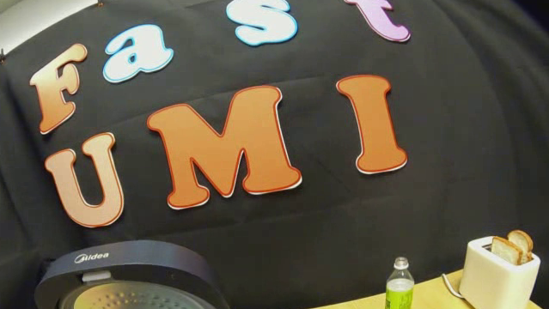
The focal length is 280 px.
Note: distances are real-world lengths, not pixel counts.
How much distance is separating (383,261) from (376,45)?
711 millimetres

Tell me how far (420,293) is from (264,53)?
0.877 metres

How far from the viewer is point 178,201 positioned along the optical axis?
71.2 centimetres

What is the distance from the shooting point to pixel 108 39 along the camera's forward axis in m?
0.754

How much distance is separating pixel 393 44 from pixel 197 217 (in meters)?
0.860

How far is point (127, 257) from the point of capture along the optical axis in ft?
0.638

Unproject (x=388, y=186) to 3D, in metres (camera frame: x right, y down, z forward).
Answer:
(0.312, 0.080, 0.696)

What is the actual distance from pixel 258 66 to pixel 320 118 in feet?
0.756

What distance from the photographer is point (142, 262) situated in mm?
192

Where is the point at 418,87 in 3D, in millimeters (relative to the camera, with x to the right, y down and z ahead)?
(435, -250, 717)

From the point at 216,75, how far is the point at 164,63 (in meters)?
0.170

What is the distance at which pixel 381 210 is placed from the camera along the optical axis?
0.693 meters

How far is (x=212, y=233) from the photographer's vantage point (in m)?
0.709

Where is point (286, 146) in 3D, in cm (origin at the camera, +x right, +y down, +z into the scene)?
(3.2, -2.5, 71.3)

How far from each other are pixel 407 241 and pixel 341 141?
366 mm

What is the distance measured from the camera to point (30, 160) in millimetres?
748

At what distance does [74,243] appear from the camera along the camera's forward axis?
77.9 centimetres

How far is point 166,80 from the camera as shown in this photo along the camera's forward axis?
2.416 feet
